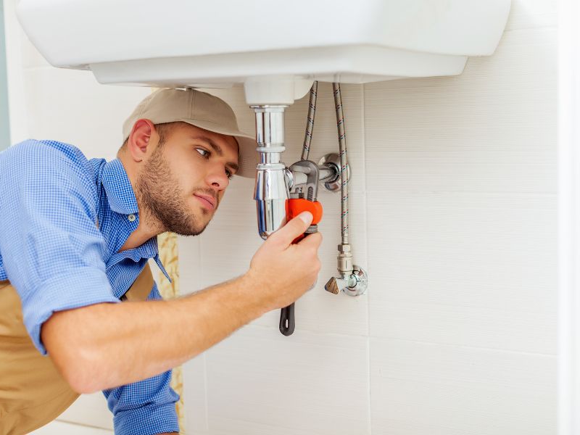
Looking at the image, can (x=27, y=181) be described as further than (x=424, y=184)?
No

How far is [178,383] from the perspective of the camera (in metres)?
1.39

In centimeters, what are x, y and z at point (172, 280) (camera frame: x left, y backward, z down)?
(24, -137, 13)

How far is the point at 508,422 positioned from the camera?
1078mm

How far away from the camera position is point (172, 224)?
109 cm

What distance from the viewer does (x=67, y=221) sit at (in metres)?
0.85

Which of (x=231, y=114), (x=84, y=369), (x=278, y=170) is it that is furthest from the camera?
(x=231, y=114)

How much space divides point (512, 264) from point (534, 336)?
12 centimetres

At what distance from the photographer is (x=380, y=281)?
1.15m

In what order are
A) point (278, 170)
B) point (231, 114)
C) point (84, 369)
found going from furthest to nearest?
point (231, 114) → point (278, 170) → point (84, 369)

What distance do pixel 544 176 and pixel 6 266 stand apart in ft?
2.55

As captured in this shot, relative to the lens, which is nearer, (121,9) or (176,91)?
(121,9)

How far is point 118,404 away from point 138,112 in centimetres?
54

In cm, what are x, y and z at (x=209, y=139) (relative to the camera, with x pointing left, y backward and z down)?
(13, -109, -13)

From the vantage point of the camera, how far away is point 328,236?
119 cm

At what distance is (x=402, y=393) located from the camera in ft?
3.80

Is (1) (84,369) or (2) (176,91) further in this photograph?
(2) (176,91)

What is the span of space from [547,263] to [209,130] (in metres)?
0.57

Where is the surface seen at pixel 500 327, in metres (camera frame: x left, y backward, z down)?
(-0.33, -1.07, 0.17)

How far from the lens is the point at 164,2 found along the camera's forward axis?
0.76 metres

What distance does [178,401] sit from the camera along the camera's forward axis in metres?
1.39

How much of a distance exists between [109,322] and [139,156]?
39 cm

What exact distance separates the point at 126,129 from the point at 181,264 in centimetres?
31
